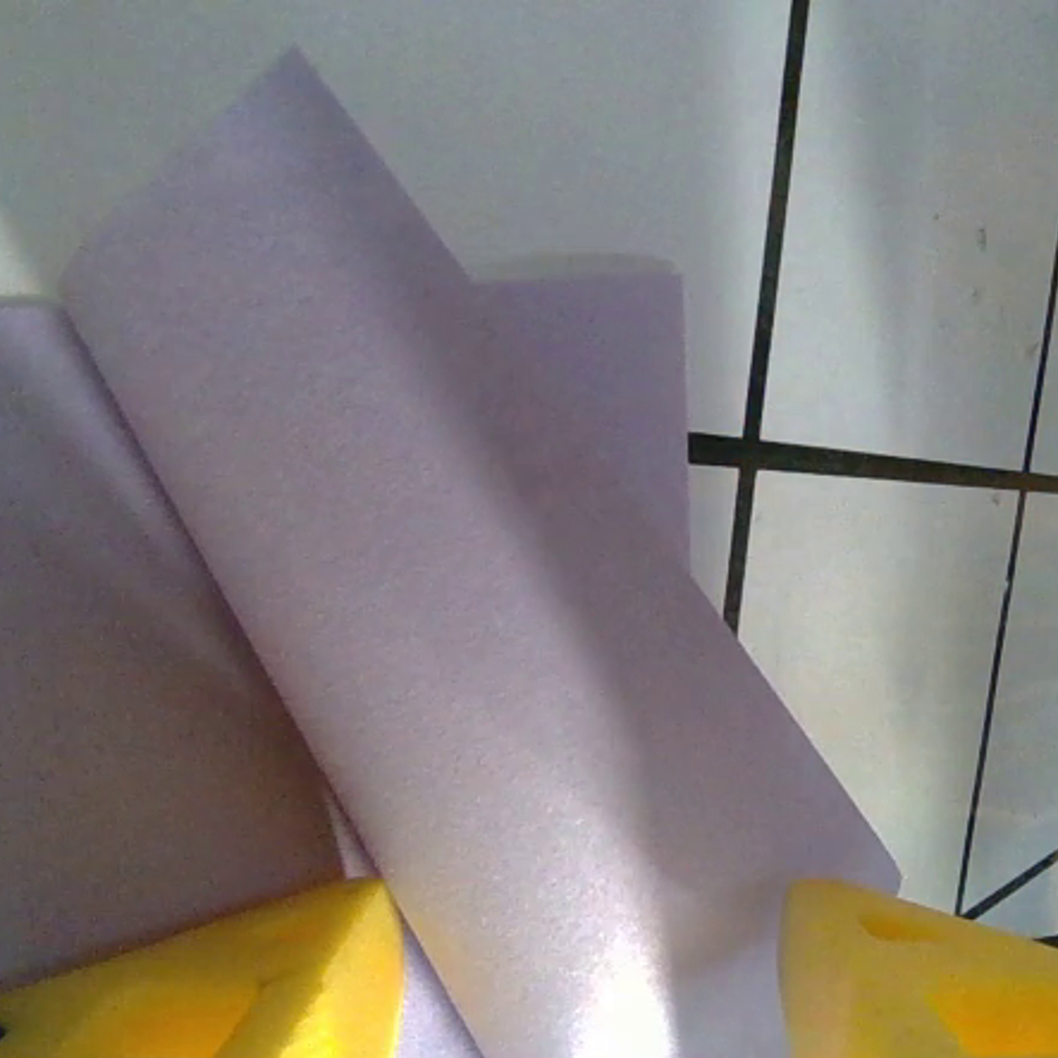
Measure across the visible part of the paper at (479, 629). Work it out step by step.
Actual span ≈ 3.6 cm
Opposite edges: (310, 744), (644, 517)
Span in the image = √((644 − 310)² + (744 − 517)²) = 404 px
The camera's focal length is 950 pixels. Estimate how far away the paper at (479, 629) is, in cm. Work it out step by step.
Distance = focal length × actual span / span in the image = 950 × 3.6 / 404 = 8.5 cm
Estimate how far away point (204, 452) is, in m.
0.073
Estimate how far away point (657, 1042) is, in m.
0.094
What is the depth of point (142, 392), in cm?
7.1
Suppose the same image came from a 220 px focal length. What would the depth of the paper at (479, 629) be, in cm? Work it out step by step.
Distance = focal length × actual span / span in the image = 220 × 3.6 / 404 = 2.0 cm
